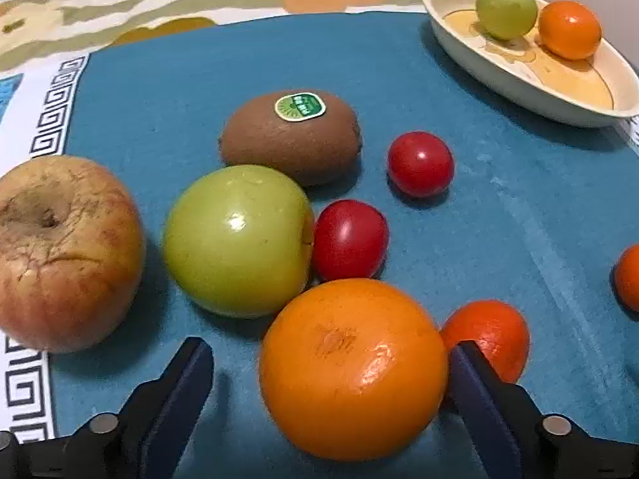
Width of the green apple at column 239, row 229 greater than 70 mm? No
Between the large orange at column 354, row 363 and the kiwi, what's closest to the camera? That's the large orange.
